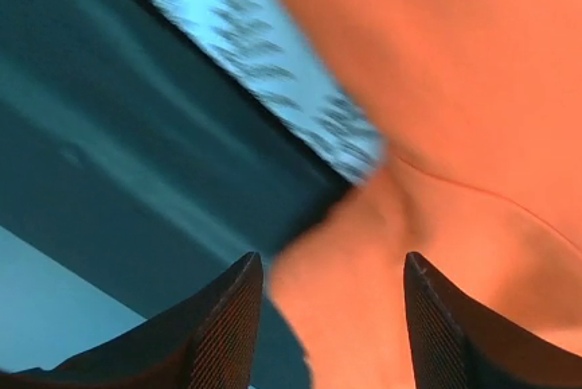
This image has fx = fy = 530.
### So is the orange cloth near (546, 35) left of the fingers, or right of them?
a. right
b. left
a

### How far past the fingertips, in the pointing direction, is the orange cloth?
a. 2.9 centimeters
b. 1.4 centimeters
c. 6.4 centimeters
a

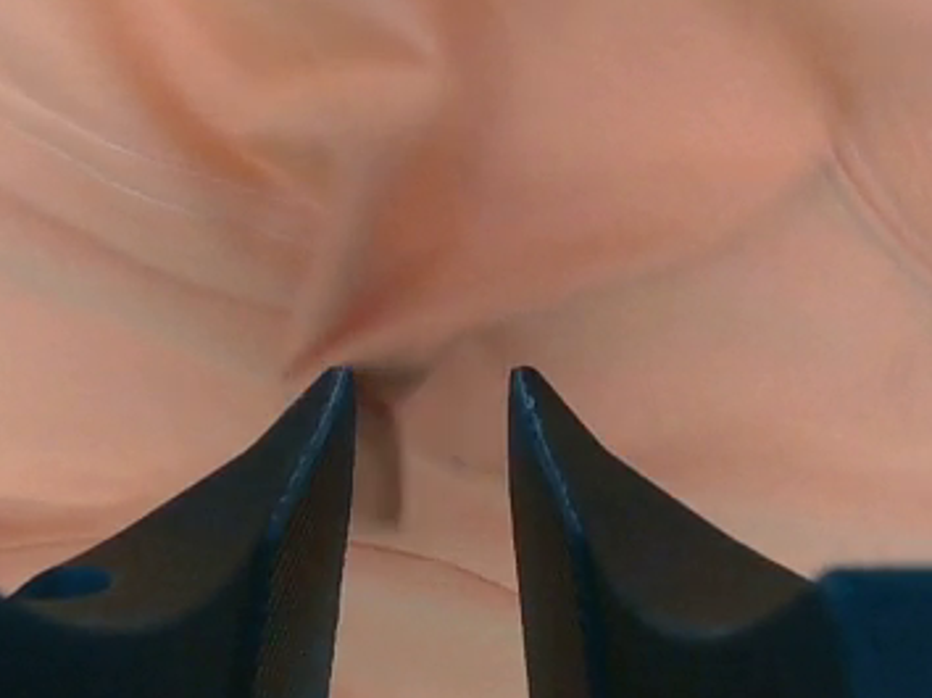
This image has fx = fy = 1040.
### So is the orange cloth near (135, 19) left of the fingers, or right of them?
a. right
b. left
b

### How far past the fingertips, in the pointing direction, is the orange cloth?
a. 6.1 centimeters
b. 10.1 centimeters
a

